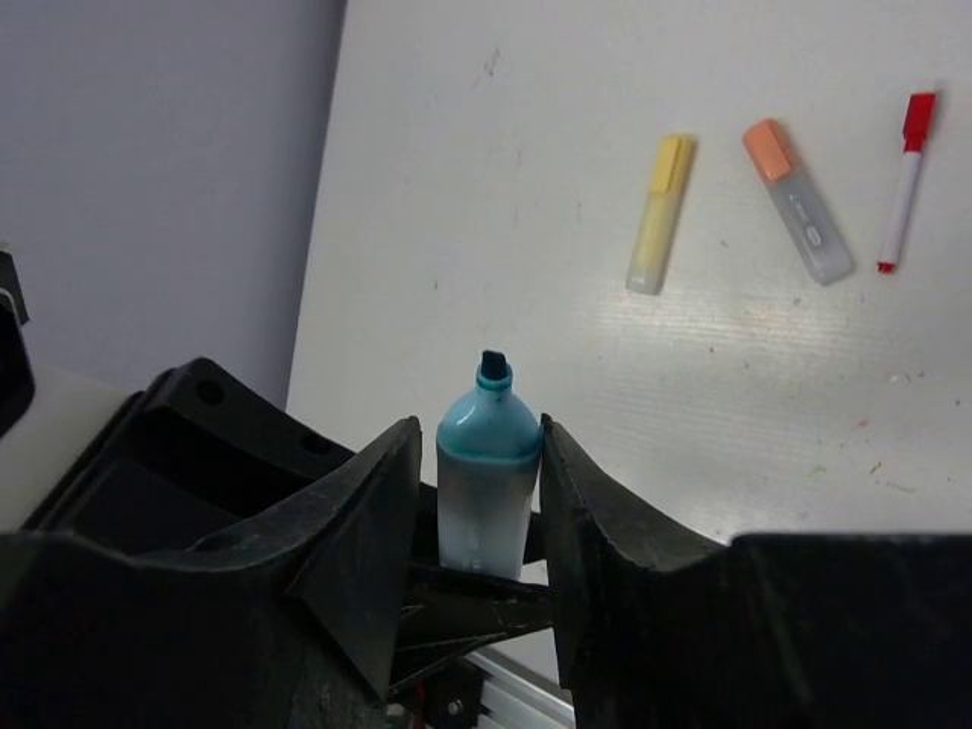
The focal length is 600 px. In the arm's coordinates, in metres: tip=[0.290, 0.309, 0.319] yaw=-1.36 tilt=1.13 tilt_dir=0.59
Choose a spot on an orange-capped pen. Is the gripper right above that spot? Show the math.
Orange-capped pen: at (798, 224)
Going straight down, the gripper lands at: (476, 435)
Gap right in the picture ≈ 0.016 m
Gap up in the picture ≈ 0.134 m
Picture right, in the arm's axes = (cos(yaw), sin(yaw)) = (cos(-1.36), sin(-1.36)) = (0.209, -0.978)
Picture up, in the arm's axes = (-sin(yaw), cos(yaw)) = (0.978, 0.209)
Move = gap right × picture right + gap up × picture up = 0.016 × (0.209, -0.978) + 0.134 × (0.978, 0.209) = (0.134, 0.012) m
New position = tip + move = (0.290, 0.309) + (0.134, 0.012) = (0.424, 0.321) m
Length of the move = √(0.134² + 0.012²) = 0.135 m
Lined up (within 0.02 m)? 0.135 ≥ 0.02, so no
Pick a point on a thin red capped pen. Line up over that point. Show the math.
Thin red capped pen: at (904, 179)
Going straight down, the gripper lands at: (476, 435)
Gap right in the picture ≈ 0.074 m
Gap up in the picture ≈ 0.151 m
Picture right, in the arm's axes = (cos(yaw), sin(yaw)) = (cos(-1.36), sin(-1.36)) = (0.209, -0.978)
Picture up, in the arm's axes = (-sin(yaw), cos(yaw)) = (0.978, 0.209)
Move = gap right × picture right + gap up × picture up = 0.074 × (0.209, -0.978) + 0.151 × (0.978, 0.209) = (0.163, -0.041) m
New position = tip + move = (0.290, 0.309) + (0.163, -0.041) = (0.453, 0.268) m
Length of the move = √(0.163² + (-0.041)²) = 0.168 m
Lined up before the move (within 0.02 m)? 0.168 ≥ 0.02, so no
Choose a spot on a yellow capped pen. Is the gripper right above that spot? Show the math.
Yellow capped pen: at (661, 213)
Going straight down, the gripper lands at: (476, 435)
Gap right in the picture ≈ -0.076 m (measured parallel to the ground, though from here the point appears right of the landing spot)
Gap up in the picture ≈ 0.162 m
Picture right, in the arm's axes = (cos(yaw), sin(yaw)) = (cos(-1.36), sin(-1.36)) = (0.209, -0.978)
Picture up, in the arm's axes = (-sin(yaw), cos(yaw)) = (0.978, 0.209)
Move = gap right × picture right + gap up × picture up = -0.076 × (0.209, -0.978) + 0.162 × (0.978, 0.209) = (0.143, 0.108) m
New position = tip + move = (0.290, 0.309) + (0.143, 0.108) = (0.433, 0.417) m
Length of the move = √(0.143² + 0.108²) = 0.179 m
Lined up (within 0.02 m)? 0.179 ≥ 0.02, so no
